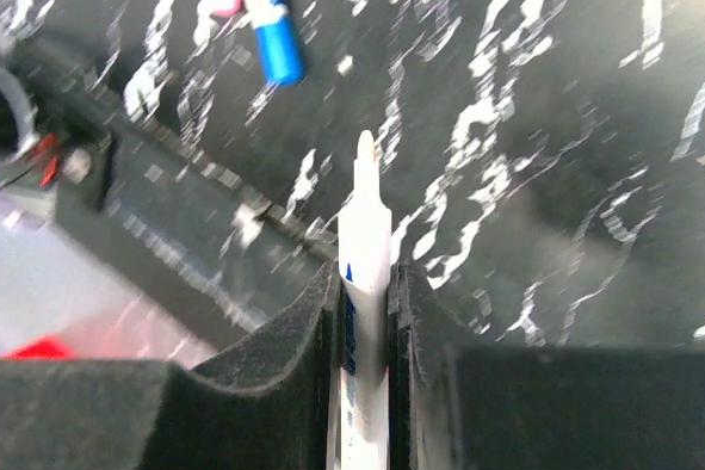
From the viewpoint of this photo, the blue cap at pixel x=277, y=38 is 26.1 cm away.
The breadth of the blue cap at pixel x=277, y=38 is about 2.0 cm.
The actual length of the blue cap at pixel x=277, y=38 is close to 3.1 cm.
